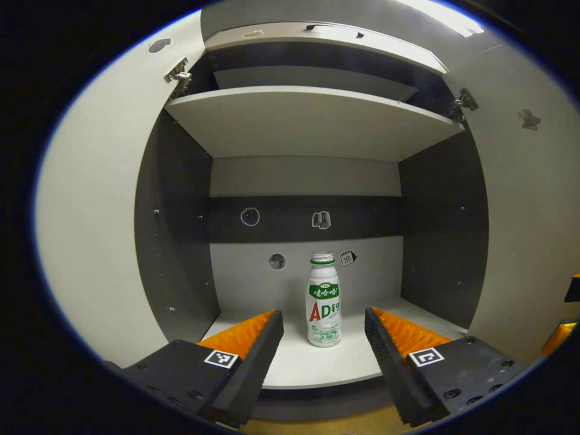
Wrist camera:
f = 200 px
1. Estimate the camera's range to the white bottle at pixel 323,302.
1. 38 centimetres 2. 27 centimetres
2
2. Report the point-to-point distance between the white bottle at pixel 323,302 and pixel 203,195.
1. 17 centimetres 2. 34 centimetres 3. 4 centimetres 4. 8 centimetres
2
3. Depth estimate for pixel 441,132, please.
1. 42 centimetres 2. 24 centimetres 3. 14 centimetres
2
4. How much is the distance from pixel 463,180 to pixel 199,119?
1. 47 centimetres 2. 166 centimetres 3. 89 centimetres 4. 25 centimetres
1
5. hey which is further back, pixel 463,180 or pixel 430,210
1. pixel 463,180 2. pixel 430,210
2
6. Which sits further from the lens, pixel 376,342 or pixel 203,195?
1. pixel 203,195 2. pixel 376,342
1
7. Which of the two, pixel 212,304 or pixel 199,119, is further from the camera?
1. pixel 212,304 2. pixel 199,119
1
